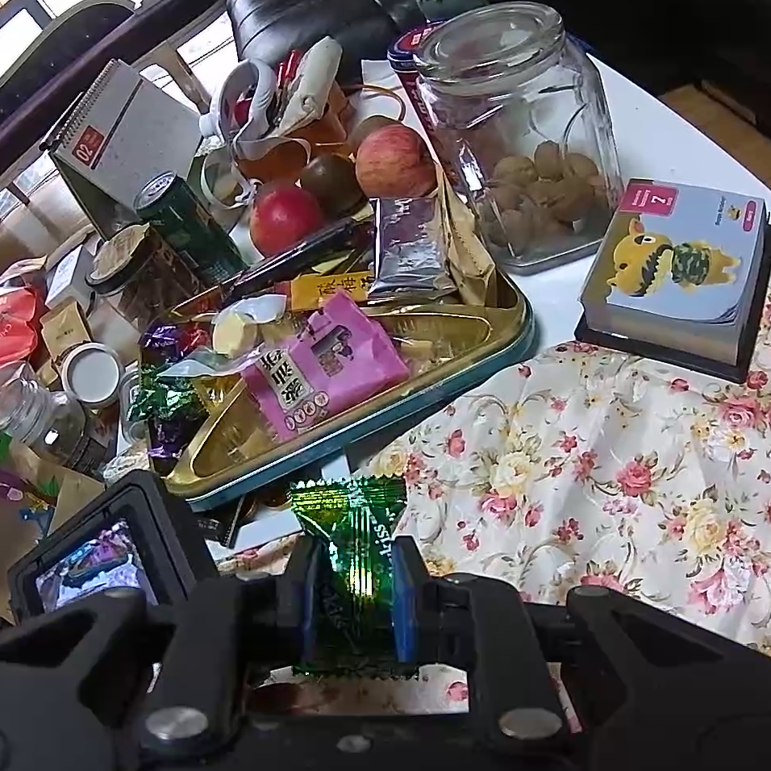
longest dimension the pink packet near (340,360)
In inches, please.

4 in

For a two-finger grasp, how wide is the pink packet near (340,360) in inches?

2 in

Need depth of the pink packet near (340,360) from the camera. In inches, please.

16 in

